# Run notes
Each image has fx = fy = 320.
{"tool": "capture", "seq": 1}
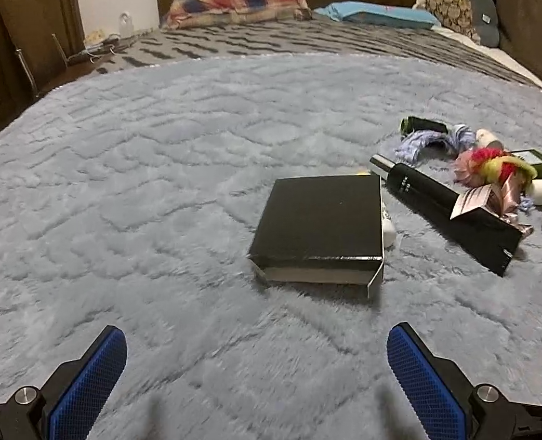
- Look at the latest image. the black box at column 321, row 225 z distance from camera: 7in
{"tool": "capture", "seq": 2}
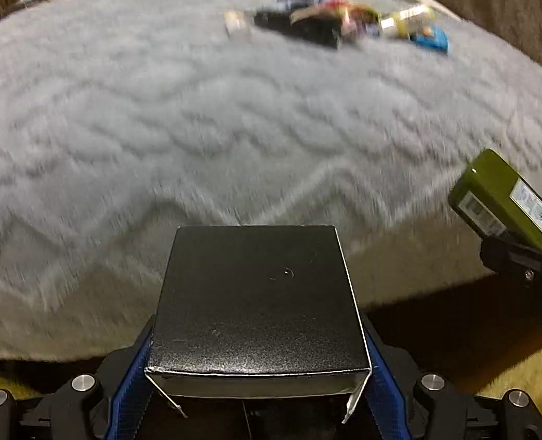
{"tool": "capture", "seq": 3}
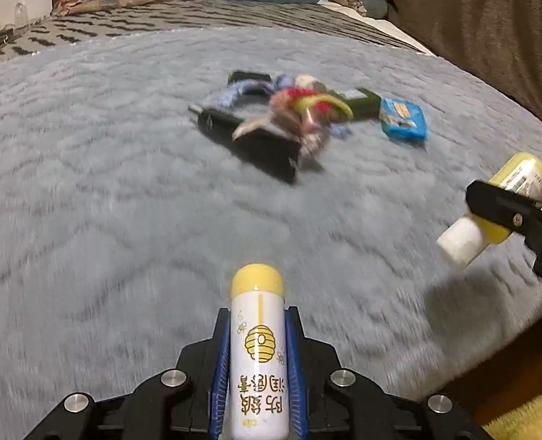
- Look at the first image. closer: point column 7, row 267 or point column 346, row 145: point column 7, row 267
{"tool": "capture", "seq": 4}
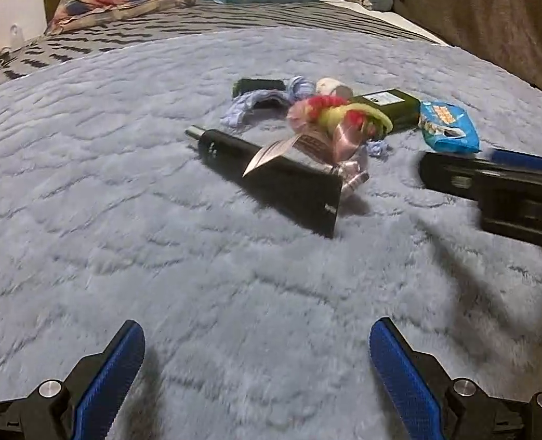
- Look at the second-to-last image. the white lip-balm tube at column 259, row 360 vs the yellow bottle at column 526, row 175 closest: the white lip-balm tube
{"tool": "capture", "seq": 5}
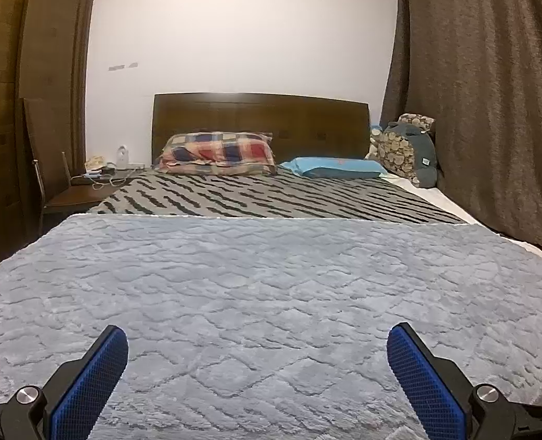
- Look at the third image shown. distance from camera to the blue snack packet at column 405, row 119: 12in
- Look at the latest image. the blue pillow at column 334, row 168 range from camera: 68in
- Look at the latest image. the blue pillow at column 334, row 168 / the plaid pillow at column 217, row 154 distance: 25in
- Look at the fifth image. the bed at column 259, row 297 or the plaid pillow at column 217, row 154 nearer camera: the bed
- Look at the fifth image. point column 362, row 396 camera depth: 12in
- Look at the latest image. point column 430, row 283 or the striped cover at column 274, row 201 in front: point column 430, row 283
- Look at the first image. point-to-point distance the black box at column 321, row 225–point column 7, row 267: 9in
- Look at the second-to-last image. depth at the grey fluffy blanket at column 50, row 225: 7in
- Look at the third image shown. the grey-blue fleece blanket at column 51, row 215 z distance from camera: 7in
